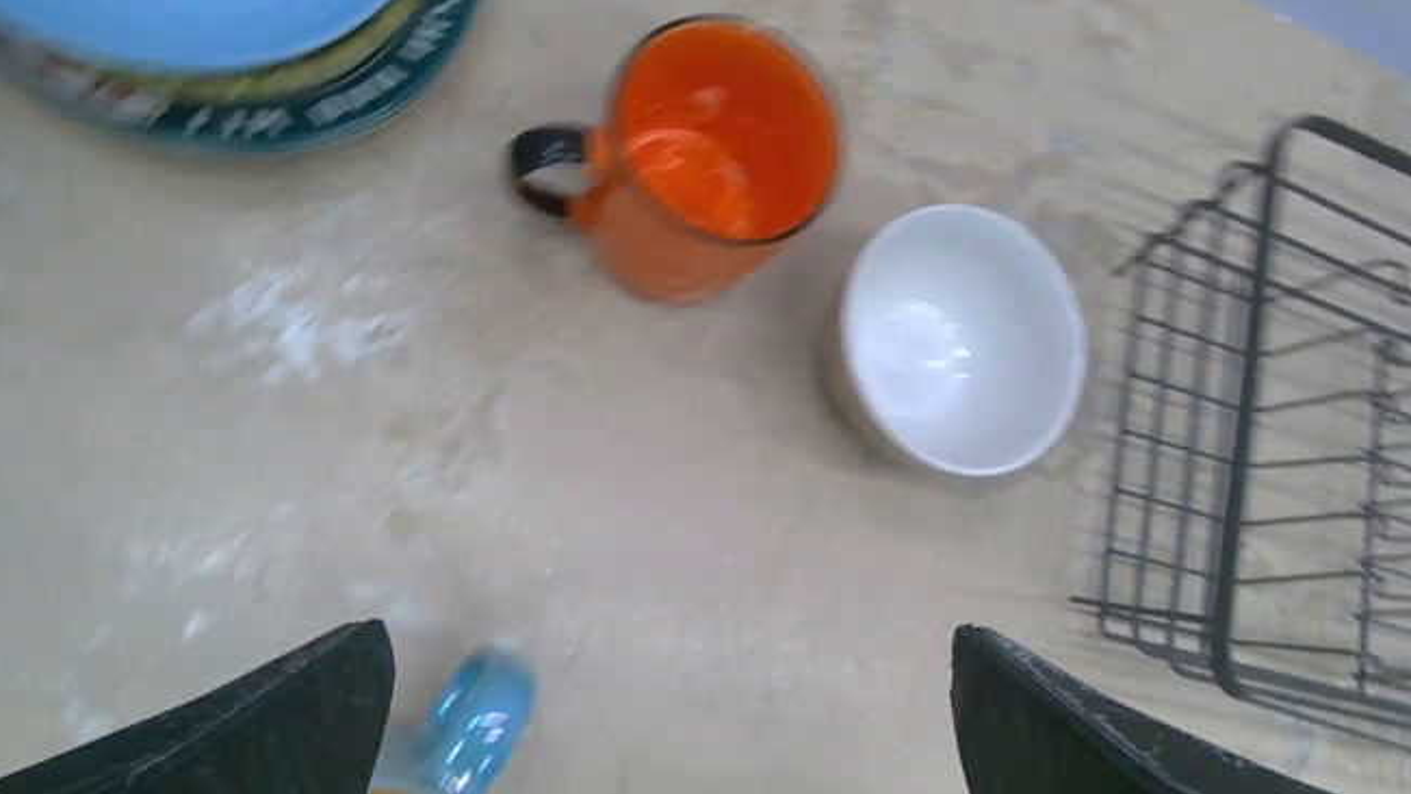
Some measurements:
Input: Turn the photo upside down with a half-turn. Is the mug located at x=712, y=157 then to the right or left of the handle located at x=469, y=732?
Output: left
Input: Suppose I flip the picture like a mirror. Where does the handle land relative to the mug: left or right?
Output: right
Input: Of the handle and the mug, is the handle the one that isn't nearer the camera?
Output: no
